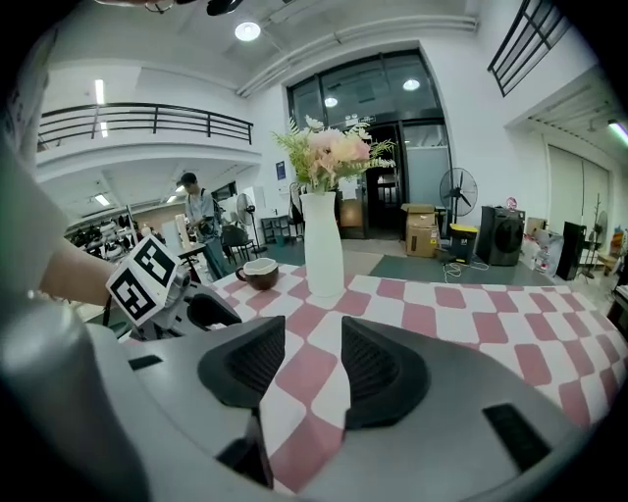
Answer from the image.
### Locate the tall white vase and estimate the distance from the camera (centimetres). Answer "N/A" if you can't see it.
[323, 244], 31 centimetres

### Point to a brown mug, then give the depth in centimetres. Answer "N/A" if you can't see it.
[259, 272], 37 centimetres

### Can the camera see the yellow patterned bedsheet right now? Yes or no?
no

